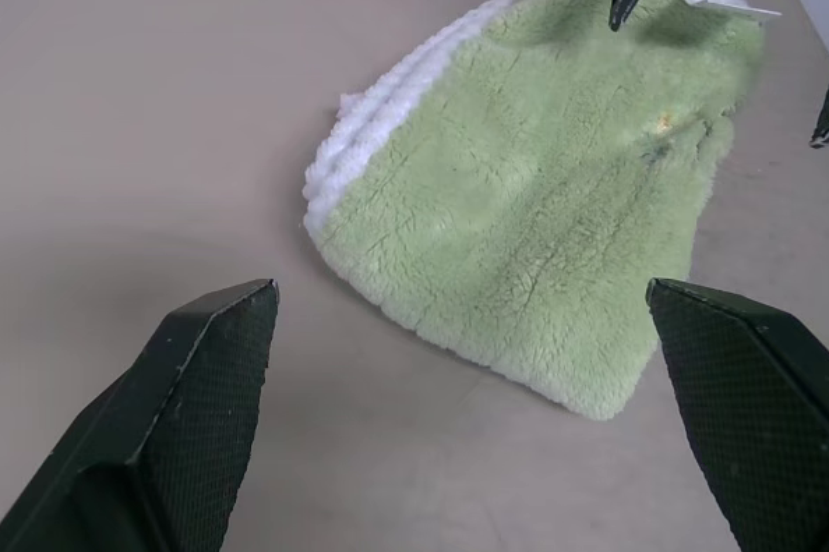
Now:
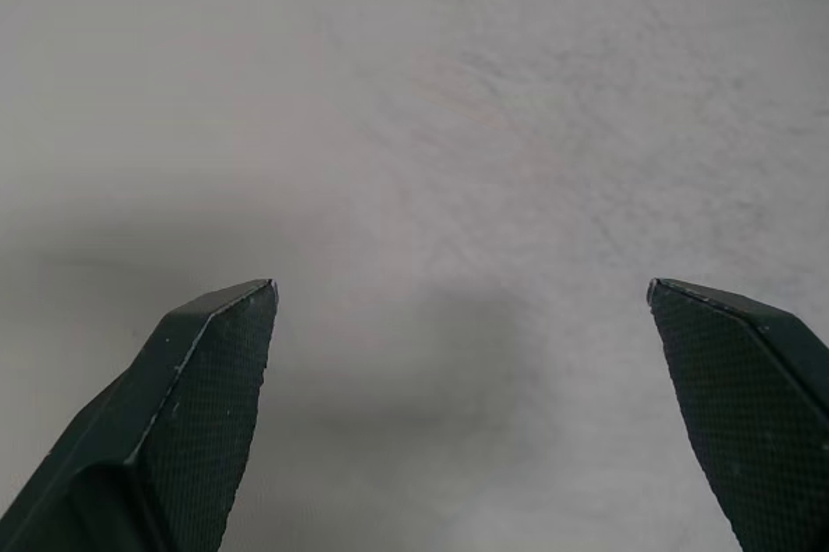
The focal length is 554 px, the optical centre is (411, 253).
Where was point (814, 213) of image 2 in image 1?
[782, 279]
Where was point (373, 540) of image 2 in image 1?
out of view
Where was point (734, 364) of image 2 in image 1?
on the gripper
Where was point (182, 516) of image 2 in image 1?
on the gripper
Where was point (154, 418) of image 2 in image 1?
on the gripper
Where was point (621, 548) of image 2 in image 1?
out of view
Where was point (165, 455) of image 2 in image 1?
on the gripper
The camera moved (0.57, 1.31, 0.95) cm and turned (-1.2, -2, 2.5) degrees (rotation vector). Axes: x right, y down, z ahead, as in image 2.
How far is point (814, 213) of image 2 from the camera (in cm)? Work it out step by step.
In image 1: (782, 279)
Lens distortion: small
Without the rotation = (782, 279) rotated by (1.2, 2, -2.5) degrees = (811, 251)
Shift in y = 251 − 213 = 38 px
Pixels from centre = 251 − 253 = -2 px
Depth = (focal length × move down − pixels from centre × move ahead) ÷ shift = (554 × 1.31 − (-2) × 0.95) ÷ 38 = (725.74 − (-1.9)) ÷ 38 = 727.64 ÷ 38 = 19.1 cm
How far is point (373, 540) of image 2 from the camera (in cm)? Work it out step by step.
In image 1: out of view, so can't triangulate
Estimated depth ≈ 12.0 cm
